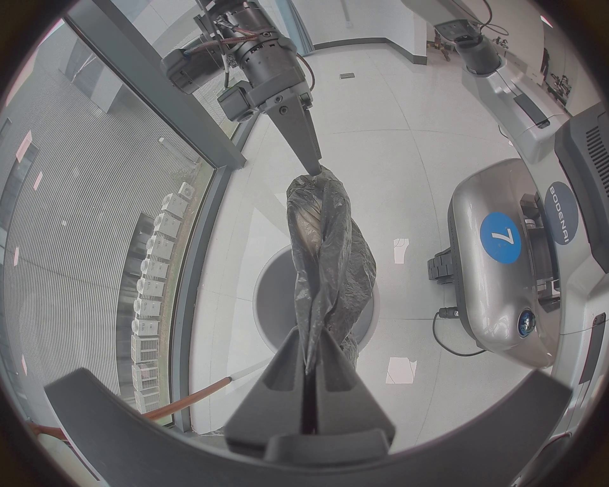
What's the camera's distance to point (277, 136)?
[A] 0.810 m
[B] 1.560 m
[A] 0.810 m
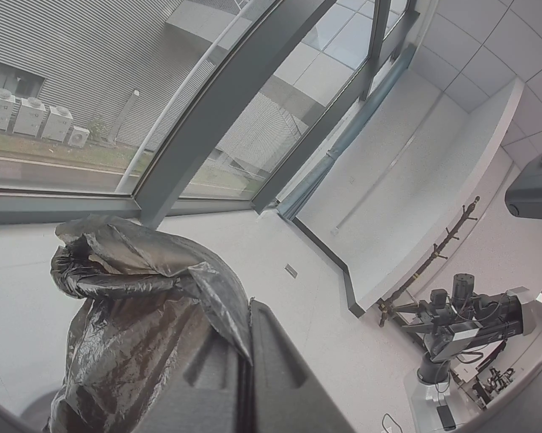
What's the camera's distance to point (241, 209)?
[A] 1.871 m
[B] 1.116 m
[A] 1.871 m
